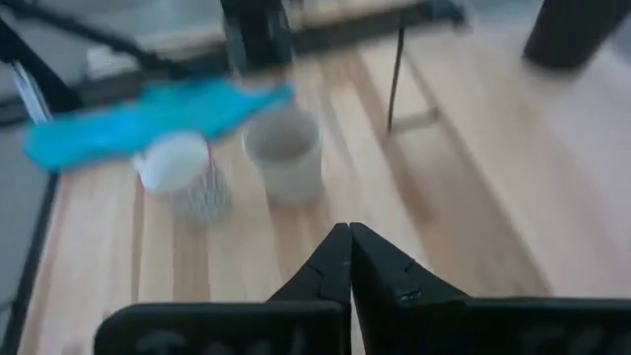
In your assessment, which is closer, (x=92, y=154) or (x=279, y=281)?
(x=279, y=281)

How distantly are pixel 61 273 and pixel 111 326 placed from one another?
0.510m

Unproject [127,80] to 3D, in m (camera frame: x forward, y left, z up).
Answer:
(0.598, 0.356, 0.187)

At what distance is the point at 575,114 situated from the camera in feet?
0.944

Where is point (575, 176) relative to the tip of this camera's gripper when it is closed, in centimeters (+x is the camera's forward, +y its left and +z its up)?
(14.8, -19.9, 2.1)

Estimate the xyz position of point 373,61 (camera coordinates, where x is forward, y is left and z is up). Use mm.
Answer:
(576, -102, 212)

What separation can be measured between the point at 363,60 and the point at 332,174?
24.8 cm

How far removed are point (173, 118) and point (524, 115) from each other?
49.2 cm

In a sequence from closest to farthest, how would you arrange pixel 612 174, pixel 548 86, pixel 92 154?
pixel 612 174
pixel 548 86
pixel 92 154

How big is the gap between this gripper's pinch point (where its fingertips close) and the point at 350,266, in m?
0.033

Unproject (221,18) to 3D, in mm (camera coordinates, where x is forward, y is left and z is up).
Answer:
(697, 209, 353)

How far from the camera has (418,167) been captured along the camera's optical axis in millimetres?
450

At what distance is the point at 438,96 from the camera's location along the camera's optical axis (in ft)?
1.041

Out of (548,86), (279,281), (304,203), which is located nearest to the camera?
(548,86)

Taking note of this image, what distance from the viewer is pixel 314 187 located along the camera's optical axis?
0.411 metres

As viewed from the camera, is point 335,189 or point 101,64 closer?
point 335,189

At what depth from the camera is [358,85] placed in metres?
0.548

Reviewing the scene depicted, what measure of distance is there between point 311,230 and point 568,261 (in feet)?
0.879

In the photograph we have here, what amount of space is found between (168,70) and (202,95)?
8.0 centimetres

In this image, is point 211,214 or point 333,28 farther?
point 333,28

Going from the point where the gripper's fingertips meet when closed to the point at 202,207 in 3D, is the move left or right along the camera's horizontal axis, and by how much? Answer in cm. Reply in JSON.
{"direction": "left", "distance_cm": 14.7}

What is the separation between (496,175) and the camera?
26.5 centimetres

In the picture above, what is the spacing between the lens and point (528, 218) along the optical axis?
0.243m

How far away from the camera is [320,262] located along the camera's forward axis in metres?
0.074

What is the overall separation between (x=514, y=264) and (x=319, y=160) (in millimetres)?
256

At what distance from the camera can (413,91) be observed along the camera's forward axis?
0.527 metres

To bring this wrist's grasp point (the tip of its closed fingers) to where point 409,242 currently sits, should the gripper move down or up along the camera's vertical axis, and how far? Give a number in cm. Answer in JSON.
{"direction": "down", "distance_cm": 5.9}
